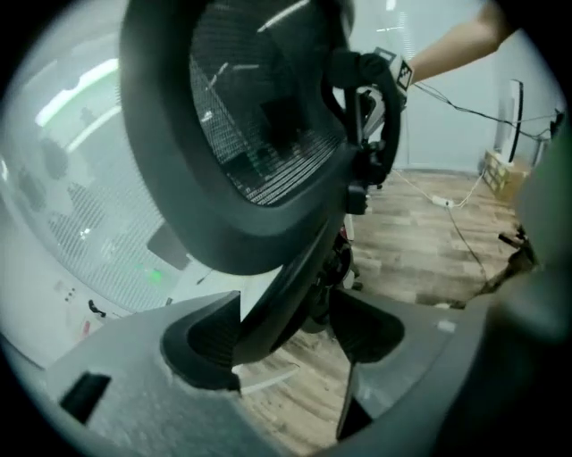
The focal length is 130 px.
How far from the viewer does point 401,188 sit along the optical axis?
1179 mm

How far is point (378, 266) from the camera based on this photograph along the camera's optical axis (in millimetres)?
870

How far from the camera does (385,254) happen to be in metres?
0.894

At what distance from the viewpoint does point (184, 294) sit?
1.651 feet

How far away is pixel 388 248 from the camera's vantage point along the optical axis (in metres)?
0.911

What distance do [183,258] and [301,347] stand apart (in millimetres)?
974

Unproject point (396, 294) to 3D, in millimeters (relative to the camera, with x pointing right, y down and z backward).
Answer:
(735, 452, -696)

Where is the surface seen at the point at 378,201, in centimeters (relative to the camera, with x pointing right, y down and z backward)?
(96.0, -26.3, -123.1)

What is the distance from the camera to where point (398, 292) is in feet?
2.281

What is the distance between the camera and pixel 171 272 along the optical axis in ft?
1.934

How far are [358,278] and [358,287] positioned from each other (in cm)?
7.6

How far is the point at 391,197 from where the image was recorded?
1.182 m

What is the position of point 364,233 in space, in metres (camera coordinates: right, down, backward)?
(0.690, 0.061, -1.094)

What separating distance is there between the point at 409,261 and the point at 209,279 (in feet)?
4.126

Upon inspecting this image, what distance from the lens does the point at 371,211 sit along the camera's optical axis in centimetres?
120.1
